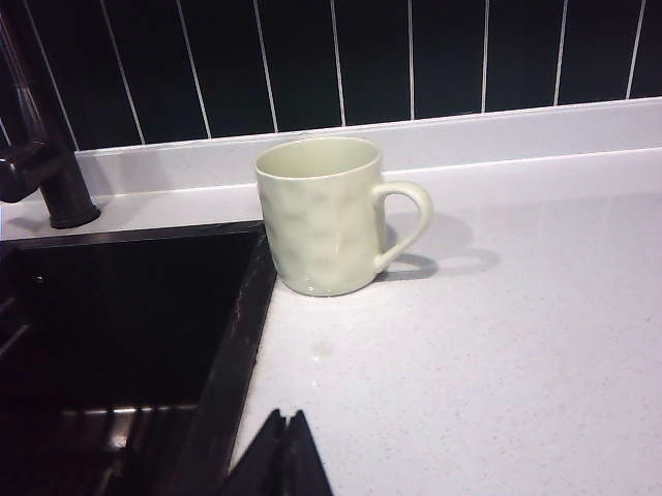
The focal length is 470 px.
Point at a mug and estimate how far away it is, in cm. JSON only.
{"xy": [318, 217], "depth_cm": 29.7}
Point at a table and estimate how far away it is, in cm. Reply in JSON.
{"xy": [498, 341], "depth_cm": 27.5}
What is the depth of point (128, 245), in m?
0.436
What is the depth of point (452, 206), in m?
0.448
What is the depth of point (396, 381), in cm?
25.6
